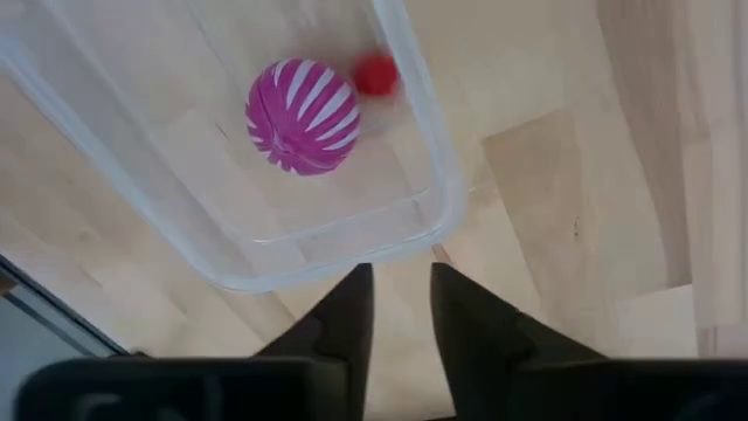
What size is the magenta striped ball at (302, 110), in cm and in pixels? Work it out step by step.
Physical size ≈ 5.1 cm
Edges: (302, 60), (302, 174)
Size in the image = 174 − 60 = 114 px
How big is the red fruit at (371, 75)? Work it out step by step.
Physical size ≈ 2.3 cm
Edges: (353, 75), (397, 75)
Size in the image = 397 − 353 = 44 px
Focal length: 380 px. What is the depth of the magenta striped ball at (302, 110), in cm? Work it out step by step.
Distance = focal length × physical size / size in the image = 380 × 5.1 / 114 = 17.0 cm
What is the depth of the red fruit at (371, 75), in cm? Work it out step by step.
Distance = focal length × physical size / size in the image = 380 × 2.3 / 44 = 19.9 cm
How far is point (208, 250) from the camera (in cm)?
28.1
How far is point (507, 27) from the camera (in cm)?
17.7
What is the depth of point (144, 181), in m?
0.251
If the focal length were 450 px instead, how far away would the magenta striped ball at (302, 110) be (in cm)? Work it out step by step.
Distance = focal length × physical size / size in the image = 450 × 5.1 / 114 = 20.1 cm
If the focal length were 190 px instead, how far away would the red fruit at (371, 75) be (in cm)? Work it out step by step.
Distance = focal length × physical size / size in the image = 190 × 2.3 / 44 = 9.9 cm
